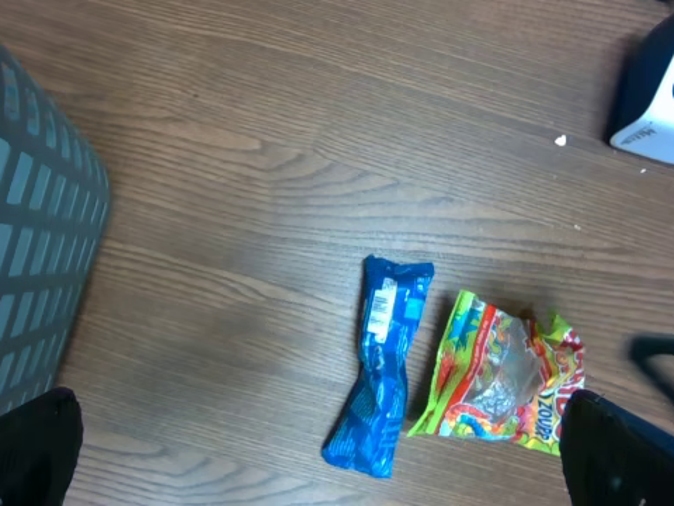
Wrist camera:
### So how far away from us is point (396, 284) in this picture? Tell me briefly.
About 39.4 cm.

### For this image, is point (517, 68) less than 28 cm away from the camera? (Y/N)
N

### What is the distance between the camera and point (375, 439)? Answer in a sentence.
It's roughly 38.0 cm from the lens.

### How far does point (143, 120) lie from the point of view of this shot? Tell me briefly.
40.1 cm or so.

### how far away is point (517, 68) from point (289, 397)
Answer in a sentence.
My estimate is 37.9 cm.

### At what distance from the camera does point (289, 397) appear? Answer in a sentence.
It's roughly 40.5 cm from the lens.

